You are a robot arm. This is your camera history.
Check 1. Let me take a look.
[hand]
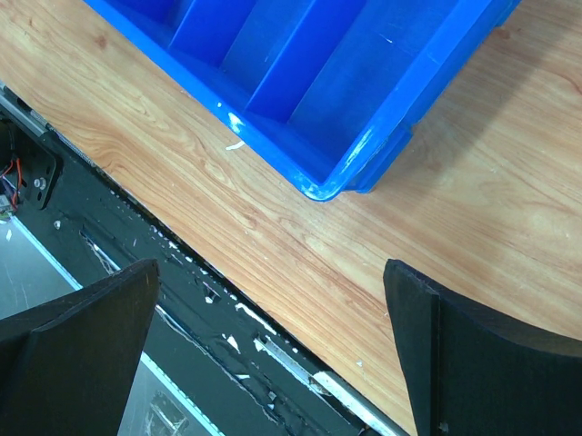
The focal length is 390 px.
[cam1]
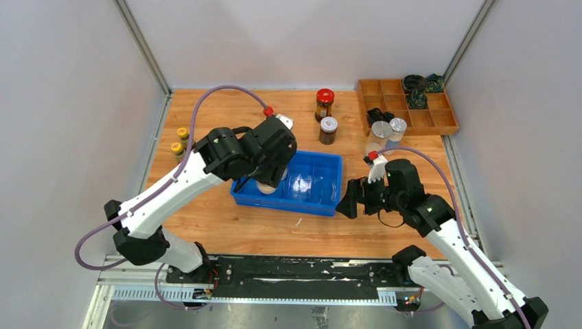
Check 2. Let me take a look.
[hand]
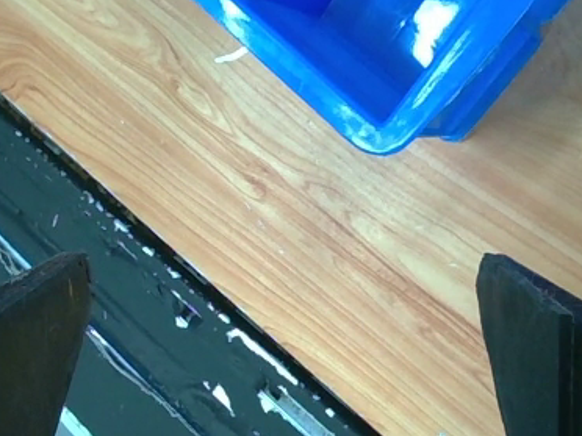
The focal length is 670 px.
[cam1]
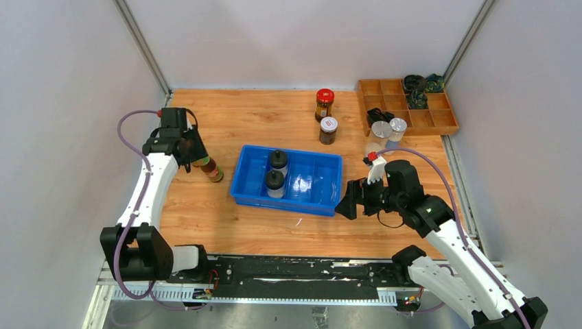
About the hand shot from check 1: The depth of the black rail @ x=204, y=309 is 36.1 centimeters.
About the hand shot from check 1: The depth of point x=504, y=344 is 6.9 centimeters.
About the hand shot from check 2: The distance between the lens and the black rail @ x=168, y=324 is 36.6 centimeters.
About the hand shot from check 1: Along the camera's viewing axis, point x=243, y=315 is 34.2 centimeters out.
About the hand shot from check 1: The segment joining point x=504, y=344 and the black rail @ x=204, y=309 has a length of 32.1 centimeters.
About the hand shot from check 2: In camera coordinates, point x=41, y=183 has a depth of 40.4 centimeters.
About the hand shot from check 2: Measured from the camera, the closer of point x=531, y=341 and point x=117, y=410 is point x=531, y=341.
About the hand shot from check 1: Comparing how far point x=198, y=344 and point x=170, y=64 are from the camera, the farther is point x=198, y=344.
